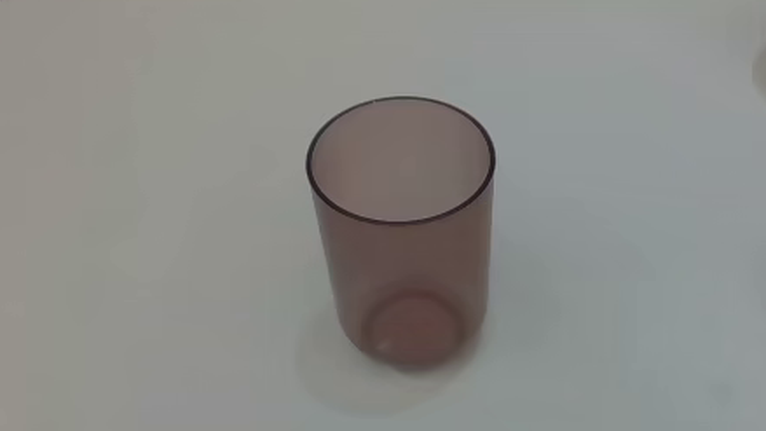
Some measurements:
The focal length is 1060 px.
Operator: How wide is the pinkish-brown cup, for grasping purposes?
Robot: In reality, the pinkish-brown cup is 6.7 centimetres wide.
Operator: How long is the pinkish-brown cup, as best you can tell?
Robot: The overall length of the pinkish-brown cup works out to 11.5 centimetres.
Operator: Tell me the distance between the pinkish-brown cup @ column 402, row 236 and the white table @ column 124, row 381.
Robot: The distance separating the pinkish-brown cup and the white table is roughly 15.2 centimetres.
